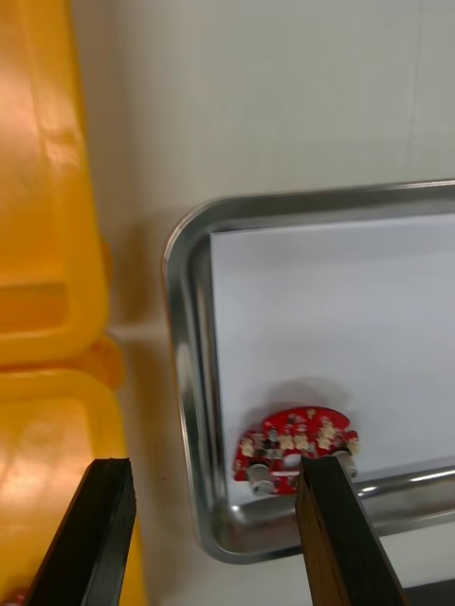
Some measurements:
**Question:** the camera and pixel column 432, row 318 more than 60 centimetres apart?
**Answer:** no

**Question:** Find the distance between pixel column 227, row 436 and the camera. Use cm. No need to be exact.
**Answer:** roughly 27 centimetres

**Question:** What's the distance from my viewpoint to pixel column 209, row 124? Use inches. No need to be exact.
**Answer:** roughly 8 inches

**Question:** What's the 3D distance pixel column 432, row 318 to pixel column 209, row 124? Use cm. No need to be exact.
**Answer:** roughly 20 centimetres

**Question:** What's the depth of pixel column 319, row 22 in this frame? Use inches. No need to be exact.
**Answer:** roughly 8 inches

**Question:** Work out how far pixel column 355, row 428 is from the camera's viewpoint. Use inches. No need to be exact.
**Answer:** roughly 11 inches

